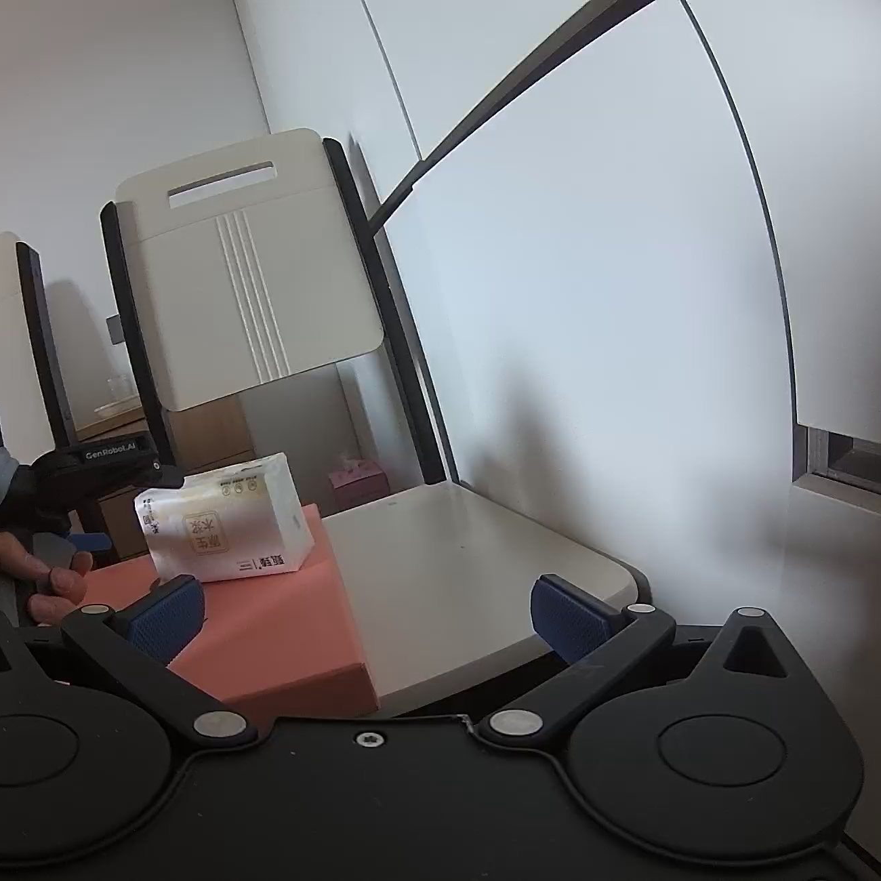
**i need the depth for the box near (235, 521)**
37.1 centimeters

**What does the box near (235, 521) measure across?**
8.6 centimeters

